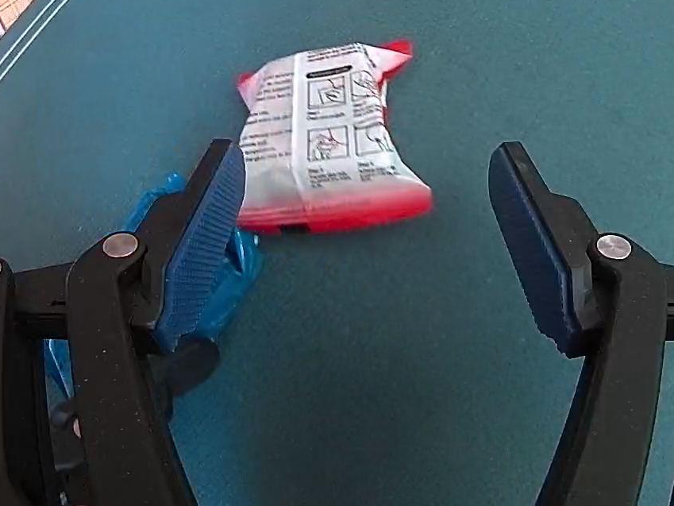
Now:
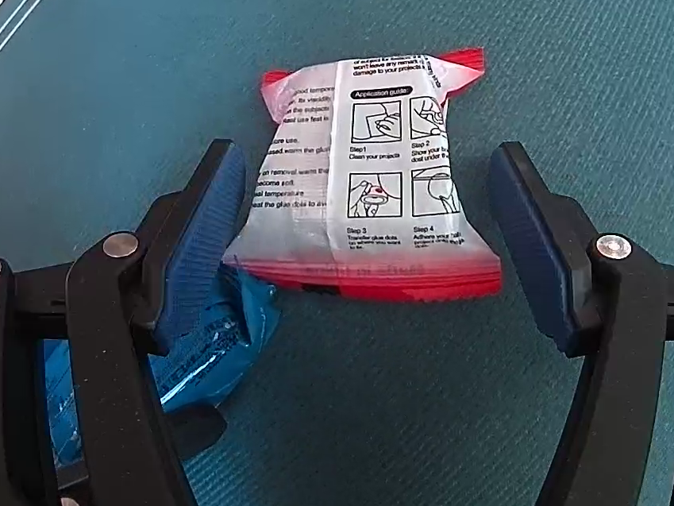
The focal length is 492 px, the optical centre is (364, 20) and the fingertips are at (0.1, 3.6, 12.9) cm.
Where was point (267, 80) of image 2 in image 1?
[243, 79]
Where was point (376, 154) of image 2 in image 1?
[326, 115]
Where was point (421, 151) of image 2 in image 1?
[360, 108]
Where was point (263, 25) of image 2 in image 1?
[237, 37]
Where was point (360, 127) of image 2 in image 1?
[314, 97]
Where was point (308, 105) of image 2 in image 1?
[274, 86]
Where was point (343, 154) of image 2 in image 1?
[302, 117]
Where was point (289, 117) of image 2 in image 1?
[260, 97]
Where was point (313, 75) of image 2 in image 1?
[278, 65]
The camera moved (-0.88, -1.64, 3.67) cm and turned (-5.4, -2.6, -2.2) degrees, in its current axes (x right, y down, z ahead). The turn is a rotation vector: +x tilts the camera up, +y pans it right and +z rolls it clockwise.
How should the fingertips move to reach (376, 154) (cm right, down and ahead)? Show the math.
Match in image 1: (326, 115)
Lens distortion: small
With the camera's turn undone = (326, 115) rotated by (5.4, 2.6, 2.2) degrees = (346, 66)
Shift in y = 66 - 154 = -88 px
Pixels from centre = 66 - 20 = 46 px
Depth = (focal length * move down - pixels from centre * move ahead) / shift = (492 * (-1.64) - 46 * 3.67) / (-88) = (-806.88 - 168.82) / (-88) = -975.7 / (-88) = 11.1 cm
Right of the camera = (x - centre x) * depth / focal length = (376 - 364) * 11.1 / 492 = 0.3 cm
Down from the camera = (y - centre y) * depth / focal length = (154 - 20) * 11.1 / 492 = 3.0 cm
Offset = (right, down, depth) - fingertips = (0.3, 3.0, 11.1) - (0.1, 3.6, 12.9) = (0.2, -0.6, -1.8) cm
Is that point where the fingertips would close? yes
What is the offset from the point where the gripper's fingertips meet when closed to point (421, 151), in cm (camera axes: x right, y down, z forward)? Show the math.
Match in image 1: (360, 108)
Lens distortion: small
With the camera's turn undone = (360, 108) rotated by (5.4, 2.6, 2.2) degrees = (380, 61)
Shift in y = 61 - 151 = -90 px
Pixels from centre = 61 - 20 = 41 px
Depth = (focal length * move down - pixels from centre * move ahead) / shift = (492 * (-1.64) - 41 * 3.67) / (-90) = (-806.88 - 150.47) / (-90) = -957.35 / (-90) = 10.6 cm
Right of the camera = (x - centre x) * depth / focal length = (421 - 364) * 10.6 / 492 = 1.2 cm
Down from the camera = (y - centre y) * depth / focal length = (151 - 20) * 10.6 / 492 = 2.8 cm
Offset = (right, down, depth) - fingertips = (1.2, 2.8, 10.6) - (0.1, 3.6, 12.9) = (1.1, -0.8, -2.3) cm
Is that point where the fingertips would close? maybe
